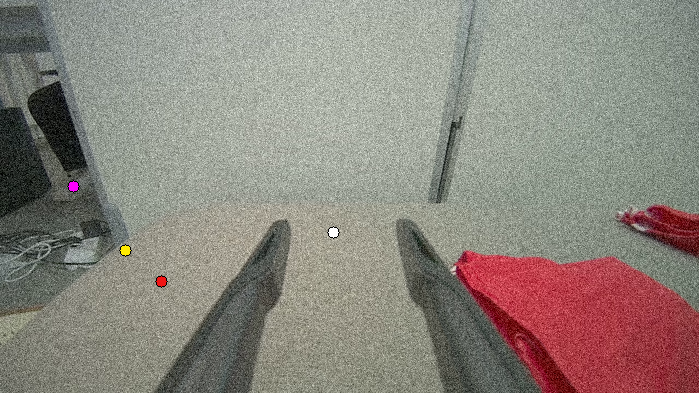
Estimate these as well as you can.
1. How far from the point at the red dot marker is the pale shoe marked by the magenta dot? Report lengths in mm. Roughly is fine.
1888 mm
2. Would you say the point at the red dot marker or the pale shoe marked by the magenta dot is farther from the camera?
The pale shoe marked by the magenta dot
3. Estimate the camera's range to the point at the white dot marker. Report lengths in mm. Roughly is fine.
400 mm
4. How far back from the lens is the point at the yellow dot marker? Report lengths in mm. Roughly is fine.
370 mm
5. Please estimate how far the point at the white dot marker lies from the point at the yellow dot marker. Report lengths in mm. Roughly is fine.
295 mm
